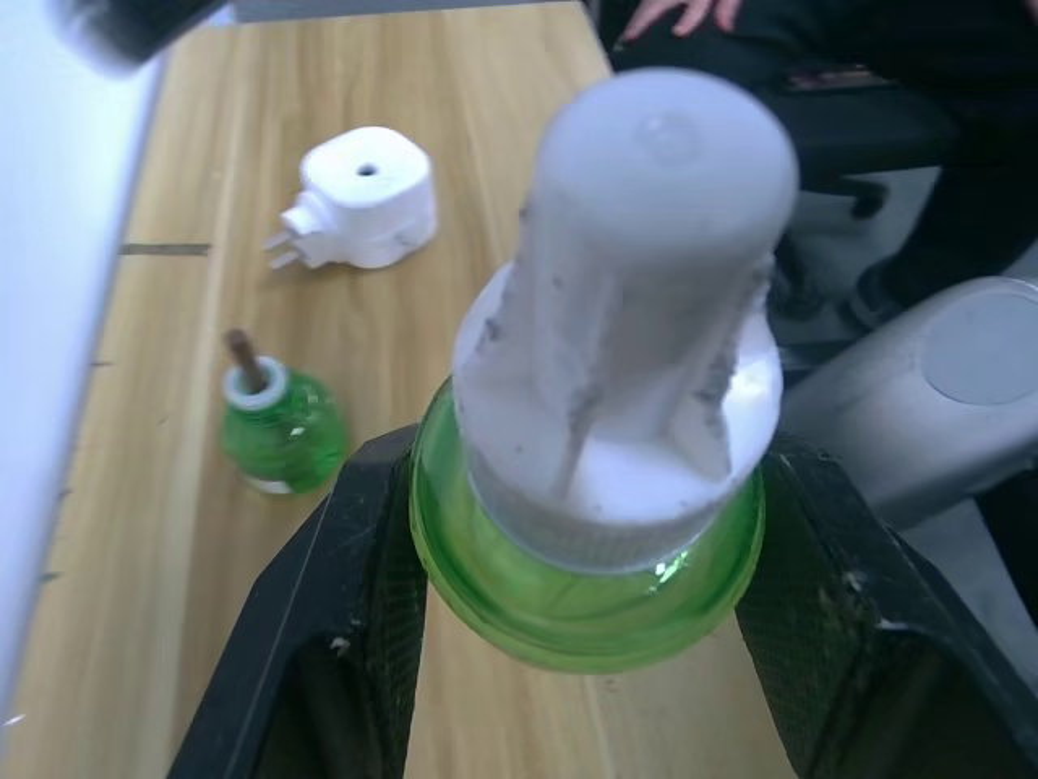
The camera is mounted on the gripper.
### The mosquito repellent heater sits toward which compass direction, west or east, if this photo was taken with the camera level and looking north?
west

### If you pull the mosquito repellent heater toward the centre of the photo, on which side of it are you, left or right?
right

